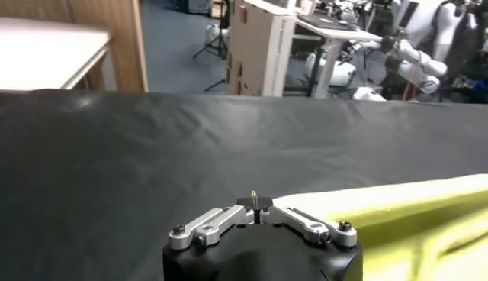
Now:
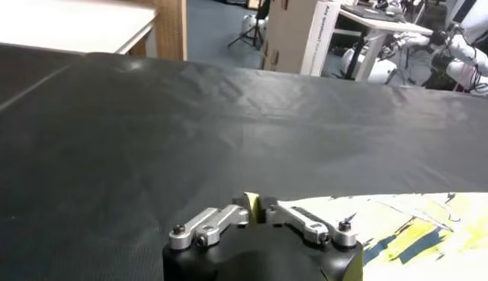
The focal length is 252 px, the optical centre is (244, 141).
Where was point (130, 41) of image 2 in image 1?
[79, 71]
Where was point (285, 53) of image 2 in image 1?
[248, 66]
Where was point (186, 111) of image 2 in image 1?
[140, 151]
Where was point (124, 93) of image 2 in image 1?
[72, 137]
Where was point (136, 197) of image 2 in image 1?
[84, 265]
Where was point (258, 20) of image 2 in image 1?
[222, 30]
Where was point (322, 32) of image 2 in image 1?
[281, 45]
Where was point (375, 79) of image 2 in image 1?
[338, 81]
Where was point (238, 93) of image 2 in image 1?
[195, 124]
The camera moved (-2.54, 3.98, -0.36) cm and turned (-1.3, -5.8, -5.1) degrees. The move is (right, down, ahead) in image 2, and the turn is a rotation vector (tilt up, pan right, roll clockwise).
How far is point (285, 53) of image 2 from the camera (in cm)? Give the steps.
In image 1: (248, 66)
Lens distortion: small
Corrected for the turn = (248, 66) rotated by (1.3, 5.8, 5.1) degrees = (281, 61)
Shift in y = 61 − 53 = 8 px, too small to triangulate
Depth ≈ 137.5 cm
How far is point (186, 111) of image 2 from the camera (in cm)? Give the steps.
In image 1: (140, 151)
Lens distortion: small
Corrected for the turn = (140, 151) rotated by (1.3, 5.8, 5.1) degrees = (169, 137)
Shift in y = 137 − 111 = 26 px
Pixels from centre = 137 − 141 = -4 px
Depth = (focal length × move down − pixels from centre × move ahead) ÷ shift = (252 × 3.98 − (-4) × (-0.36)) ÷ 26 = (1002.96 − 1.44) ÷ 26 = 1001.52 ÷ 26 = 38.5 cm
